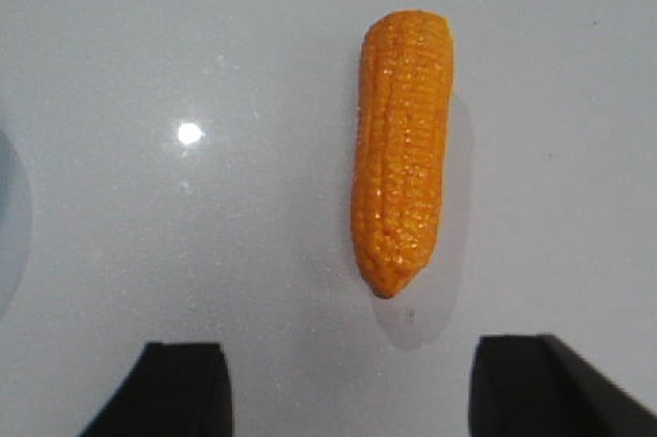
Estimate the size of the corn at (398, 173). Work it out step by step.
Physical size ≈ 13.1 cm
Opposite edges: (390, 297), (410, 11)
Size in pixels = sqrt((410 - 390)^2 + (297 - 11)^2) = 287 px
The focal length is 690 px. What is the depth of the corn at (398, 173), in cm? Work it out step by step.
Depth = focal length * physical size / size in pixels = 690 * 13.1 / 287 = 31.5 cm
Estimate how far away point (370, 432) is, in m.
0.284
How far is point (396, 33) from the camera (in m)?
0.313
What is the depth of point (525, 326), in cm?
30.1
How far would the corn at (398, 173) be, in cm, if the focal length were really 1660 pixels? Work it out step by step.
Depth = focal length * physical size / size in pixels = 1660 * 13.1 / 287 = 75.8 cm
